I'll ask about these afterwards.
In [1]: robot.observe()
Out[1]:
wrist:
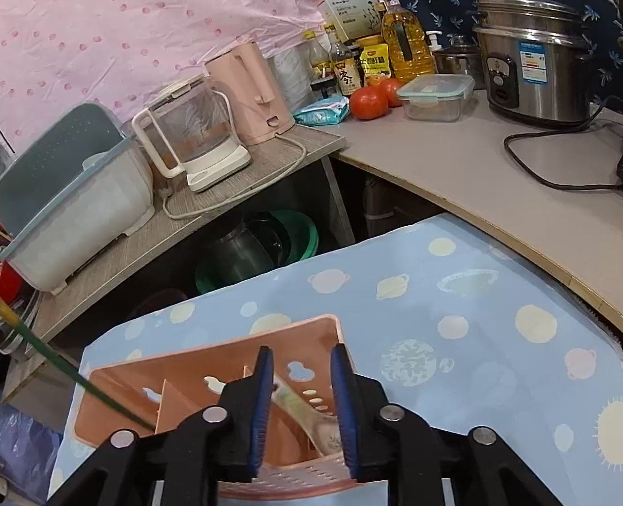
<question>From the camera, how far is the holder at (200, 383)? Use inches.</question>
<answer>7.2</answer>
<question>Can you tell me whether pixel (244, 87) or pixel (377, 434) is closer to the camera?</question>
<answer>pixel (377, 434)</answer>
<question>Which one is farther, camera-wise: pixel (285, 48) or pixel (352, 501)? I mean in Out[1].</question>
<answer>pixel (285, 48)</answer>
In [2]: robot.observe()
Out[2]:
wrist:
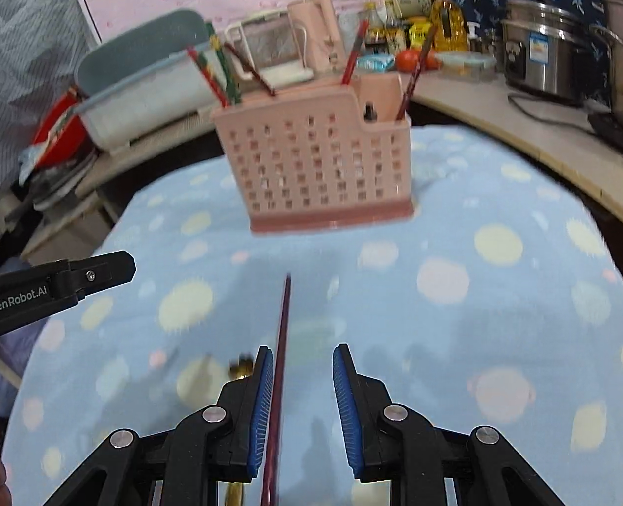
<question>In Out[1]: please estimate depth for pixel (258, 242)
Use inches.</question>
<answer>29.0</answer>
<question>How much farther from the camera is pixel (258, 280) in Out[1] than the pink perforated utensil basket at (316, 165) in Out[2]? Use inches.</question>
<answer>5.3</answer>
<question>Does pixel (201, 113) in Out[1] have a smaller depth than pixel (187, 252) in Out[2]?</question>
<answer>No.</answer>
